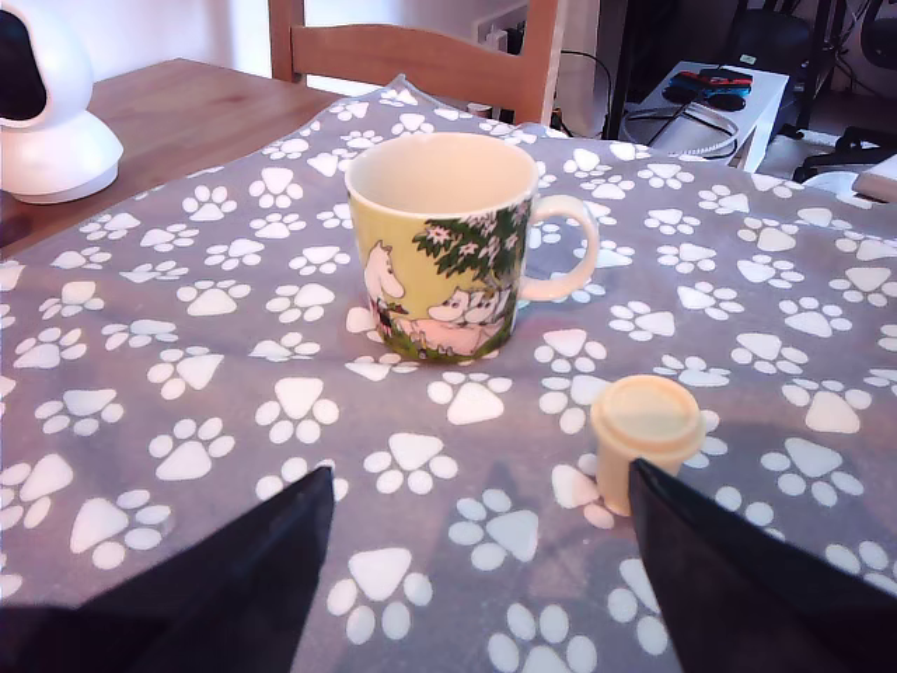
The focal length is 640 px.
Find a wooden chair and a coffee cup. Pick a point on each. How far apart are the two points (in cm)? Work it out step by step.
Wooden chair: at (422, 56), depth ≈ 63.2 cm
Coffee cup: at (444, 246), depth ≈ 24.8 cm
Offset across the image ≈ 24.3 cm
Depth offset = 63.2 - 24.8 = 38.4 cm
Straight-line distance = sqrt(offset across the image^2 + depth offset^2) = sqrt(24.3^2 + 38.4^2) = 45.4 cm
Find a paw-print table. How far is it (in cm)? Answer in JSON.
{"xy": [184, 351], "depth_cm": 29.3}
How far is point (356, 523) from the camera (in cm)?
22.4
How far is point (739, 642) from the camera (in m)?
0.089
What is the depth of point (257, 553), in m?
0.096
